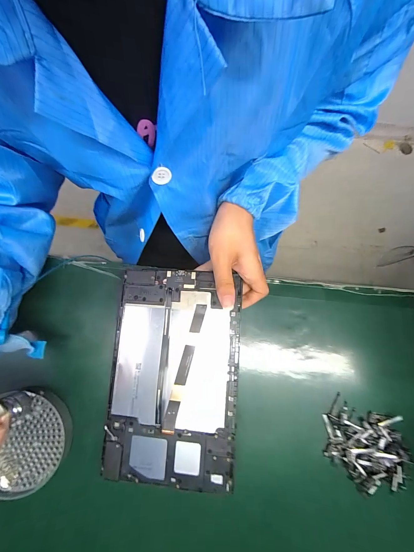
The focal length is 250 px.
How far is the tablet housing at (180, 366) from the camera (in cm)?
29.5
